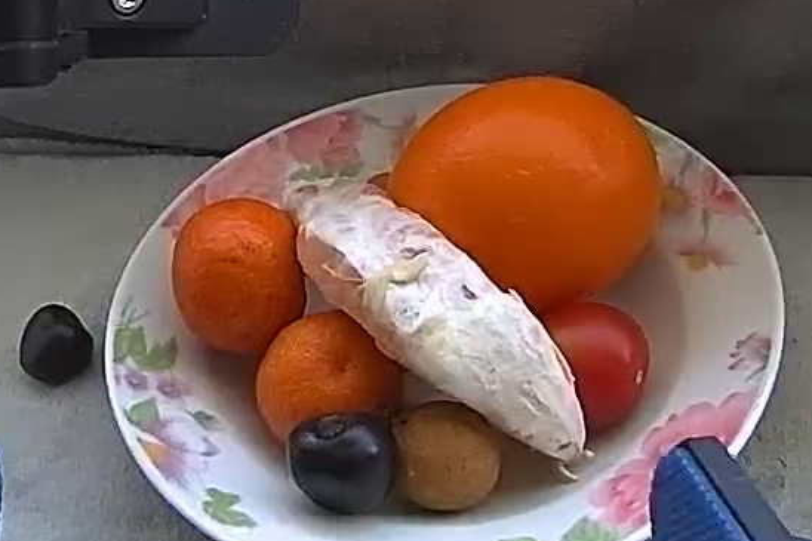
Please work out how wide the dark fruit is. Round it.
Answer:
1 inch
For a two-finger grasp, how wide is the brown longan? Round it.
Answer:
1 inch
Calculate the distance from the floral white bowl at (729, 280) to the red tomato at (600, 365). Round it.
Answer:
2 inches
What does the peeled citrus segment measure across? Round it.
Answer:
1 inch
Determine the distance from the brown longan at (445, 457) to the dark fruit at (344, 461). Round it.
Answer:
1 inch
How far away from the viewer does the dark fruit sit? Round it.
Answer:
8 inches
